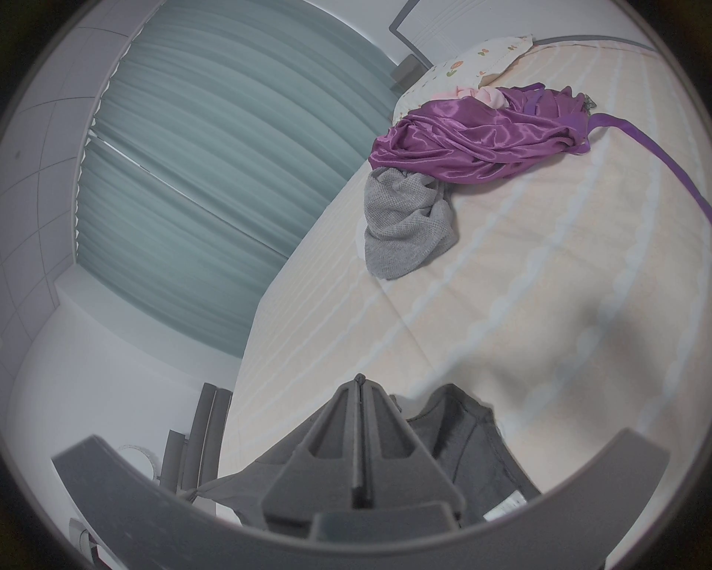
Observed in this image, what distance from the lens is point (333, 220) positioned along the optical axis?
784mm

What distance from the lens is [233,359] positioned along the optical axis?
6.969 feet

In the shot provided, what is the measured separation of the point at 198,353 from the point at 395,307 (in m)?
2.636

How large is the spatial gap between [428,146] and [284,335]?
1.900ft

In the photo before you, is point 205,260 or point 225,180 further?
point 205,260

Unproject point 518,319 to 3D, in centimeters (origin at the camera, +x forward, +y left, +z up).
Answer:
(13.0, -13.7, -2.9)

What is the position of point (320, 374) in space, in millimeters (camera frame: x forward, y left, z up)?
(315, 62, -157)

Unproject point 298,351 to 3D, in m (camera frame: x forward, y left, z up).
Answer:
(0.425, 0.133, -0.154)

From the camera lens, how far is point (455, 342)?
168 millimetres

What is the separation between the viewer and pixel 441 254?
0.767 feet

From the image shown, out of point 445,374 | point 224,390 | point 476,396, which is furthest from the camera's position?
point 224,390

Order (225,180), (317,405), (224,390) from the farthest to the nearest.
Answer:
(224,390) > (225,180) > (317,405)

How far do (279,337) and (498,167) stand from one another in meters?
0.663

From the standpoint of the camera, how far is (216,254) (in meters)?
1.446

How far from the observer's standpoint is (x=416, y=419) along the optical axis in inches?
5.88

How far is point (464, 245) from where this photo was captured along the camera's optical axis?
211 mm

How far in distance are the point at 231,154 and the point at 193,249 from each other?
2.893 ft

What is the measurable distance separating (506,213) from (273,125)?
1483 mm

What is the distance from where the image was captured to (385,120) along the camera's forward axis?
1.122m

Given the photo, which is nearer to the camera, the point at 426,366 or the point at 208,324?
the point at 426,366

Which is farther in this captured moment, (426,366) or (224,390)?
(224,390)

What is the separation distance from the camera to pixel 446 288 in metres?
0.206

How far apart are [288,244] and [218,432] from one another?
2.024 meters
